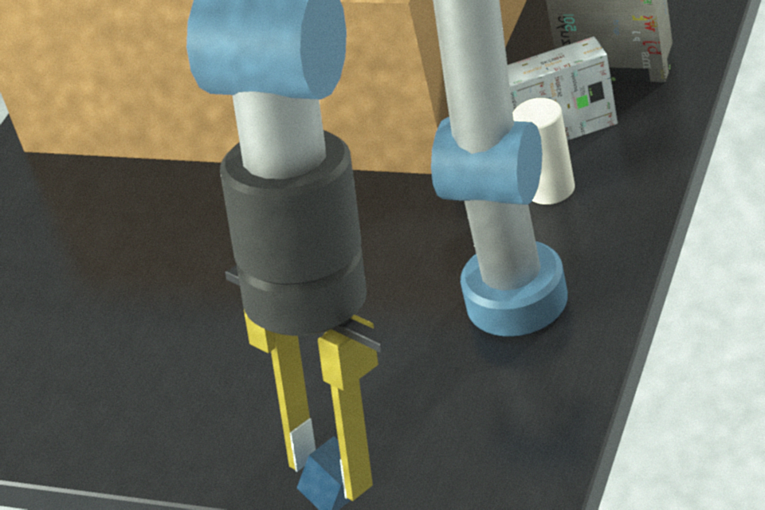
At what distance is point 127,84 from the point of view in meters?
1.657

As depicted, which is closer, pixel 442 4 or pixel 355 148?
pixel 442 4

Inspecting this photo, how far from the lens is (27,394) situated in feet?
4.964

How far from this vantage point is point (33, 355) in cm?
154.6

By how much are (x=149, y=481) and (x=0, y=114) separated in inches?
78.69

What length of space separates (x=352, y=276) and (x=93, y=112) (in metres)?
0.683

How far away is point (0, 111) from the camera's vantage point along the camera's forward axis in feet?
10.898

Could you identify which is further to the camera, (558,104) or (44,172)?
(44,172)

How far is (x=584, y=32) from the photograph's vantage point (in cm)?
163.5

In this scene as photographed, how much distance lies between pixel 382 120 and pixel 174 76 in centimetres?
18.0

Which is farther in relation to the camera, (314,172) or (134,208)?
(134,208)

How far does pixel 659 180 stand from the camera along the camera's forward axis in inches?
61.12

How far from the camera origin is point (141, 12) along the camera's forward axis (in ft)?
5.237

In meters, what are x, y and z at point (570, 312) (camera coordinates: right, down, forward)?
(0.139, 0.043, 1.460)

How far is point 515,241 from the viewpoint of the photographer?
1411 mm

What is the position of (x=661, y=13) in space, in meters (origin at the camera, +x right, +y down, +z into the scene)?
(0.229, -0.198, 1.618)

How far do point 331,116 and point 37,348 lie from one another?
30.1 cm
